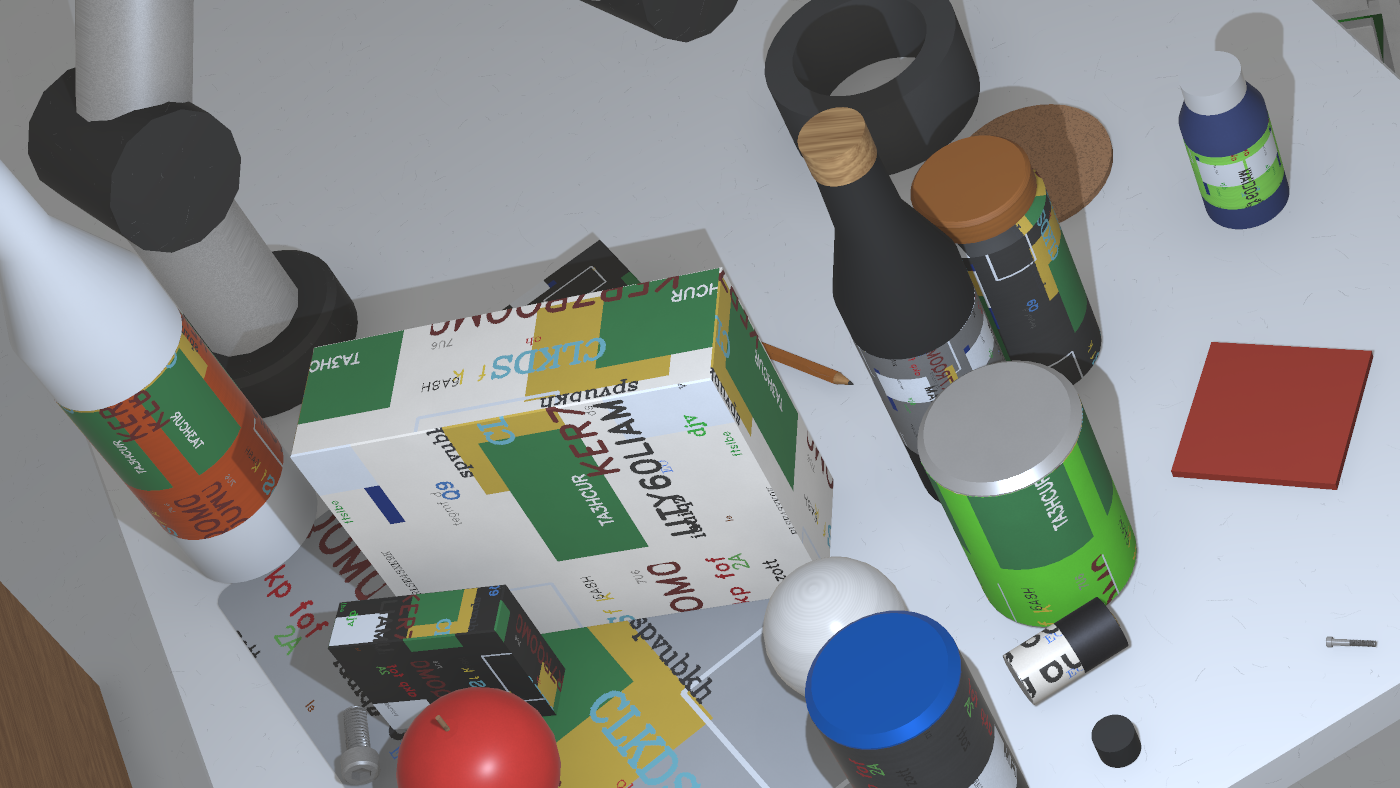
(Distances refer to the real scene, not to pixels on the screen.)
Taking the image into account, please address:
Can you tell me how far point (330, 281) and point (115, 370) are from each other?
0.726 ft

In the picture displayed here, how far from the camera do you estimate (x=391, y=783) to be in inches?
50.84

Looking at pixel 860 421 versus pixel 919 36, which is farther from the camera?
pixel 919 36

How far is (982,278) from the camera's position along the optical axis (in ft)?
4.035

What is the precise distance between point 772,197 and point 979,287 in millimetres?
248

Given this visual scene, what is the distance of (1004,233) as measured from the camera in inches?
47.87

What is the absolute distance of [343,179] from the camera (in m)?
1.602

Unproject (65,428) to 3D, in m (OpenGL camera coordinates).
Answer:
(-0.691, -0.038, -2.901)

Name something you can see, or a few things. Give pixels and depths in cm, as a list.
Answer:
- battery [1065,650]: 117.4 cm
- bolt [358,749]: 128.8 cm

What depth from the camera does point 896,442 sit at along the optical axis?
131.6cm

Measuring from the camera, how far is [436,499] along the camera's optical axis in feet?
4.059

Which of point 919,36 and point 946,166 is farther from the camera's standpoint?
point 919,36

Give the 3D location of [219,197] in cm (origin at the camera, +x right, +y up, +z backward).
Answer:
(-25.2, 10.3, -139.9)

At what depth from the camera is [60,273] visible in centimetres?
126.7

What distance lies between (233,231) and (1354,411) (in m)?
0.598

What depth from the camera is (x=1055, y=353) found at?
4.173 feet

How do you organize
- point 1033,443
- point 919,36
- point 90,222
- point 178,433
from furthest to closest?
1. point 90,222
2. point 919,36
3. point 178,433
4. point 1033,443

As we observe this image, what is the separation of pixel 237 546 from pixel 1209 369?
0.509 meters
